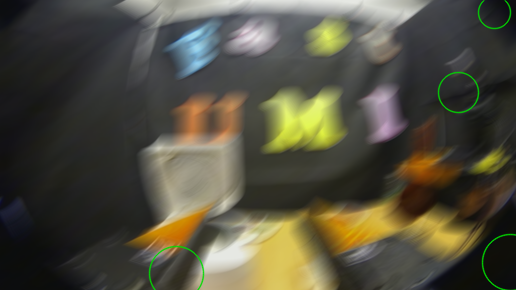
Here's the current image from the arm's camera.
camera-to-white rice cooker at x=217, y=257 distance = 256 mm.
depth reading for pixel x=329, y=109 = 874 mm.
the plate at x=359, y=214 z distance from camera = 653 mm.
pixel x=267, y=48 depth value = 887 mm.
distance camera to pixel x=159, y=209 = 922 mm.
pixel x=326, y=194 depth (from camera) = 863 mm.
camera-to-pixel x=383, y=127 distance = 813 mm.
